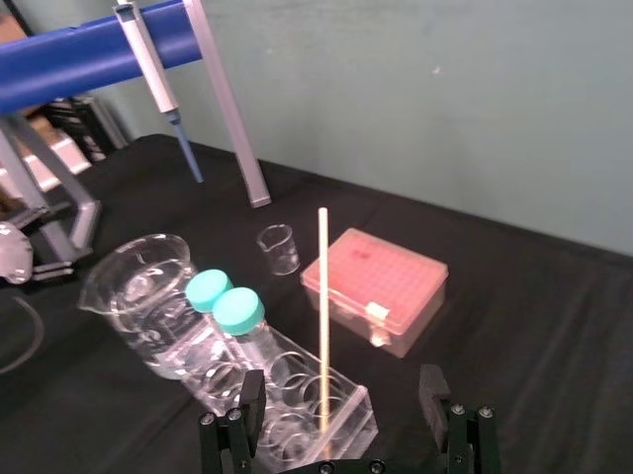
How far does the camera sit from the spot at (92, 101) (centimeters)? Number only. 149.1
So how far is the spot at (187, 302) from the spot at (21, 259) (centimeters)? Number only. 20.5
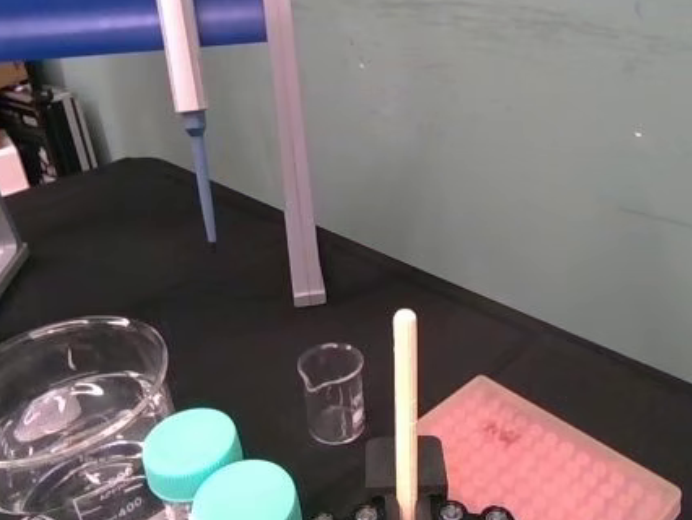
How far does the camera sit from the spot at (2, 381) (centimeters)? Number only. 30.2
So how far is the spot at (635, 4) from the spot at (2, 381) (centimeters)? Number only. 61.2
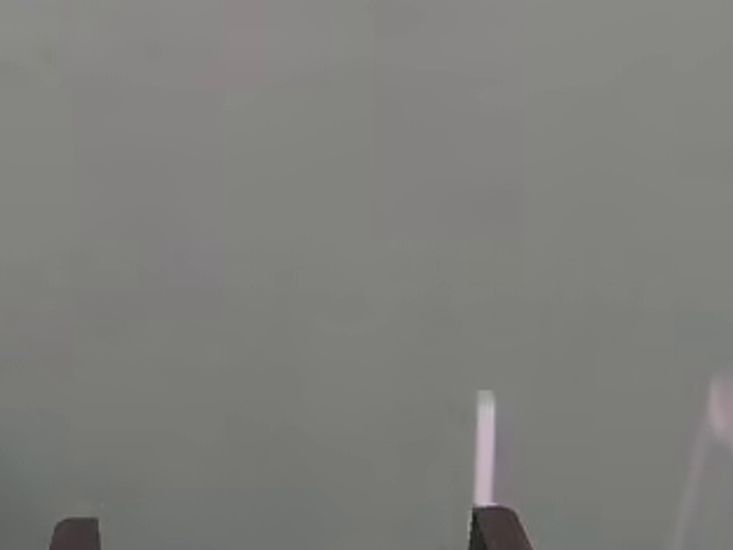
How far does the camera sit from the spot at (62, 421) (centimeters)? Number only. 76.8
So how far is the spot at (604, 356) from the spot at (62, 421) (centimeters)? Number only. 44.3
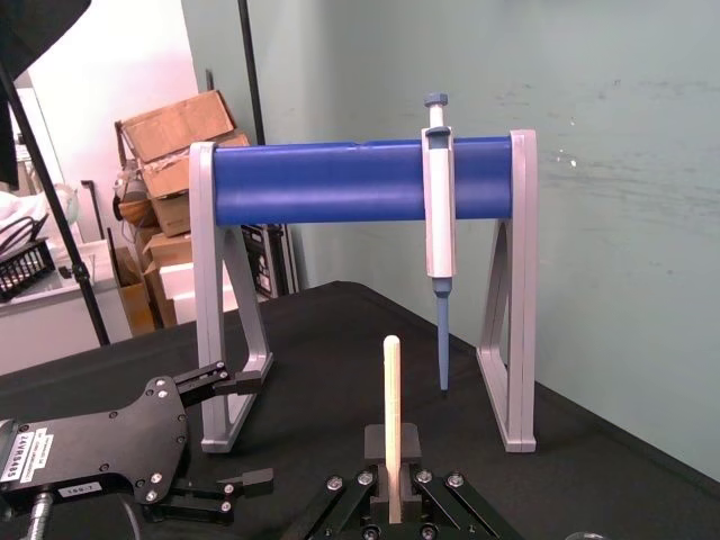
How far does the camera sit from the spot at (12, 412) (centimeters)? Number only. 49.2
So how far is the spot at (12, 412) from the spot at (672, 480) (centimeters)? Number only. 66.1
